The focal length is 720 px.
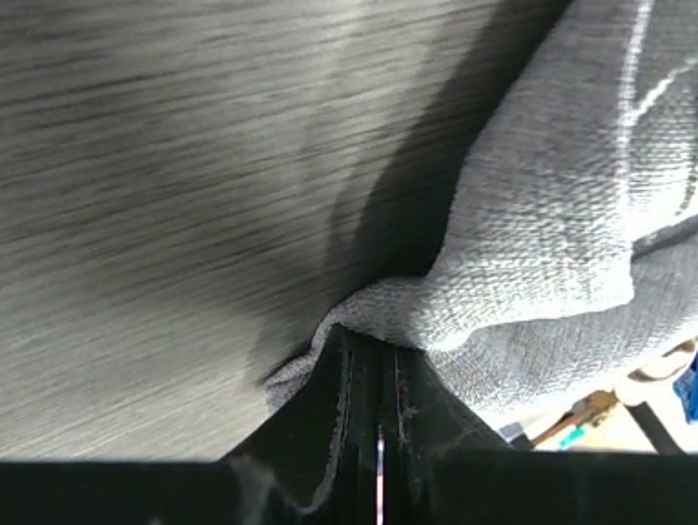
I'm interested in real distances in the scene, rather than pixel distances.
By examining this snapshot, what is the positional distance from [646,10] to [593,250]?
1.18 inches

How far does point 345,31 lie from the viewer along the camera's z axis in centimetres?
7.3

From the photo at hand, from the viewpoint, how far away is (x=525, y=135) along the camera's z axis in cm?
9.1

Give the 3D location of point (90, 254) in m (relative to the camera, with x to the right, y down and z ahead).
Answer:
(-0.029, -0.001, 0.083)

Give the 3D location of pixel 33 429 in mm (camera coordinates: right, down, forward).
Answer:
(-50, 27, 117)

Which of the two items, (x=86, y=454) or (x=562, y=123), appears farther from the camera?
(x=86, y=454)

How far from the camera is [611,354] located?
0.168 meters

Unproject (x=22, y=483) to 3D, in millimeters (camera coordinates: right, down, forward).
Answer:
(-15, 10, 34)

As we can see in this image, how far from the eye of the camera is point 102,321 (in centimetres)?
9.8

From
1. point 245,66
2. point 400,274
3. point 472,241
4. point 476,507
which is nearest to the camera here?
point 476,507

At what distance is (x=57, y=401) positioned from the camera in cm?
11.2

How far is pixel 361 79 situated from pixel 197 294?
4.3 cm

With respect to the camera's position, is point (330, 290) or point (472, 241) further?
point (330, 290)

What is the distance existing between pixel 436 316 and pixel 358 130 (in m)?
0.038

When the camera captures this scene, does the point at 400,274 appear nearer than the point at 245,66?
No

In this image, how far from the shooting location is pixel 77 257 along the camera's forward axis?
0.272ft

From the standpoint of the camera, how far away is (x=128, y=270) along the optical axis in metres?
0.091

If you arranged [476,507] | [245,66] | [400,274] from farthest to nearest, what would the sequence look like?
[400,274] > [245,66] > [476,507]

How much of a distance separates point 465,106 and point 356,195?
0.020 metres

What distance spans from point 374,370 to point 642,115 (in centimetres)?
5.4

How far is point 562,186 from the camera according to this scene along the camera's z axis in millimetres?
89

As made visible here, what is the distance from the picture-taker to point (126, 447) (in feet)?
0.488

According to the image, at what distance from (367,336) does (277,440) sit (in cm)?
4.7
